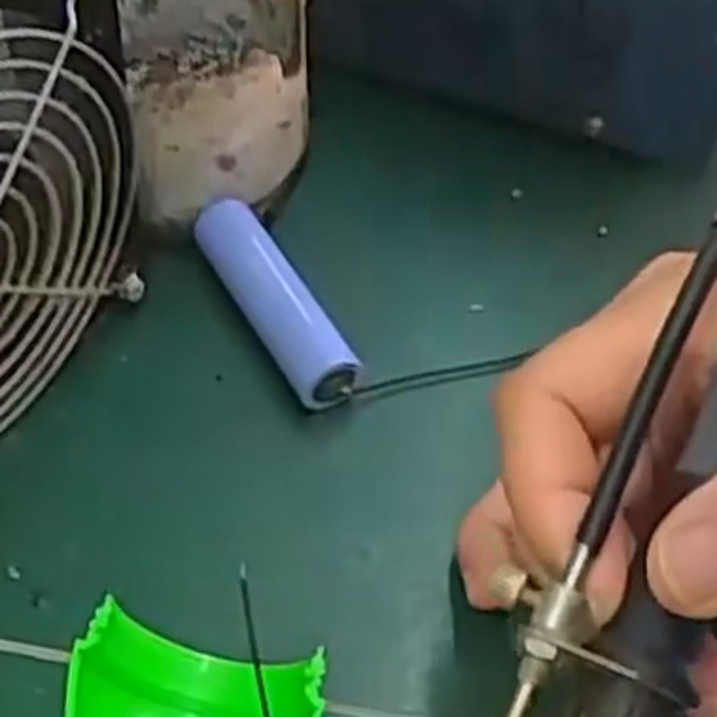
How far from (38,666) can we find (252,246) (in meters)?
0.129

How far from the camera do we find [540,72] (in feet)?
1.217

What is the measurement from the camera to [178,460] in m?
0.314

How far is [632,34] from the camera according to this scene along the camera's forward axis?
35.1 cm

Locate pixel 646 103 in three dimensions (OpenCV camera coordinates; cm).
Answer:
(8.4, -7.4, 36.7)

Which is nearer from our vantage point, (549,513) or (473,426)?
(549,513)

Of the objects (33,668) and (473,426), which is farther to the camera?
(473,426)

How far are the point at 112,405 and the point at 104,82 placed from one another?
8.8 cm

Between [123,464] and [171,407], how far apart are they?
0.022 metres

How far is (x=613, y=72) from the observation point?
363 mm

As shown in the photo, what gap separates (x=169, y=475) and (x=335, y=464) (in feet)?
0.140

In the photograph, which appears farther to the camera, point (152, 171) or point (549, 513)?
point (152, 171)

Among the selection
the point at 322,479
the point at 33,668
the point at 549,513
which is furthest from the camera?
the point at 322,479

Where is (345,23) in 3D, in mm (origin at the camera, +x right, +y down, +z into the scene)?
(-4, -103, 388)

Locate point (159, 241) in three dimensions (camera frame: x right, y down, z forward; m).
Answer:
(-0.056, -0.033, 0.349)

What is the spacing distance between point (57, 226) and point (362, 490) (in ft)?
0.323

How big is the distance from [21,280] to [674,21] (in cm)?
18.8

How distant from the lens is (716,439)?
0.230 m

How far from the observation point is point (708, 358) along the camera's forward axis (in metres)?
0.239

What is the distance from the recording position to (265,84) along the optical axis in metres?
0.329

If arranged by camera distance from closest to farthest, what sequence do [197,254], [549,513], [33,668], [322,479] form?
1. [549,513]
2. [33,668]
3. [322,479]
4. [197,254]

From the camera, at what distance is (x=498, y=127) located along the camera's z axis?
1.273 feet

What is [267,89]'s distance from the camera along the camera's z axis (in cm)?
33.2
